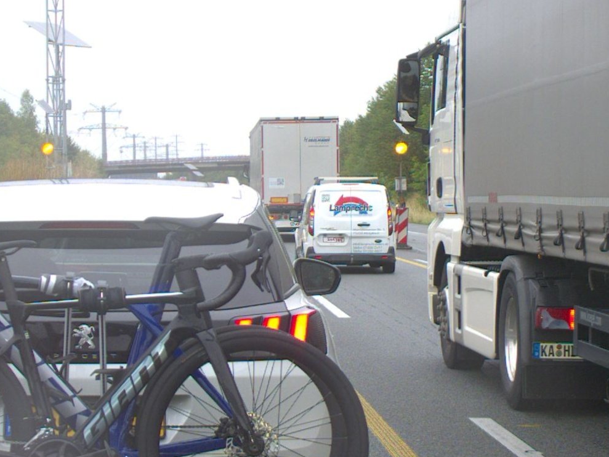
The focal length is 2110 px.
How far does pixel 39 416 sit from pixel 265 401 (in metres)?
0.73

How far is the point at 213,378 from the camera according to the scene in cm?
616

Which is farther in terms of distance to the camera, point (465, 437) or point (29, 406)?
point (465, 437)

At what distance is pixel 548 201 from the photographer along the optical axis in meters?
14.0

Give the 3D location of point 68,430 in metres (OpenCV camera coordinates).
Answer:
(-0.73, 0.62, 6.46)

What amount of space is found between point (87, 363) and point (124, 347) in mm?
390

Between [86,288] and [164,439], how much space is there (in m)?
0.56

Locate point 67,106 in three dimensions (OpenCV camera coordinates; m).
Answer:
(-6.74, -3.44, 59.76)

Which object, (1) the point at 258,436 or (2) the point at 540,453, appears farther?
(2) the point at 540,453

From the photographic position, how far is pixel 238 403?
666 centimetres

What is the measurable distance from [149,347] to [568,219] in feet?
23.2

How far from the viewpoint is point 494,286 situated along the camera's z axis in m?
16.4

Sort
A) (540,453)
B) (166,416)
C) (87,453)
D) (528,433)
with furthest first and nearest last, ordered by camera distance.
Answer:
(528,433)
(540,453)
(87,453)
(166,416)

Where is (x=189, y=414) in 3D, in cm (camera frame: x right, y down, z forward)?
(-37, 59, 676)

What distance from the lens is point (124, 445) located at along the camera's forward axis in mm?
6218

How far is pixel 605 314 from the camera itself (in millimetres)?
14008

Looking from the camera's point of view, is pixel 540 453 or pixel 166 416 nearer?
pixel 166 416

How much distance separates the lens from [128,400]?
19.4ft

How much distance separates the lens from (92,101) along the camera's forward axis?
68196mm

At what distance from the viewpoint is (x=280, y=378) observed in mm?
6828

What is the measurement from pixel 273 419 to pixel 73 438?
26.9 inches

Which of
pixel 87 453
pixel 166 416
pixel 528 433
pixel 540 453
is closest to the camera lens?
pixel 166 416

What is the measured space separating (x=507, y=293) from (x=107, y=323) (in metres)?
9.95
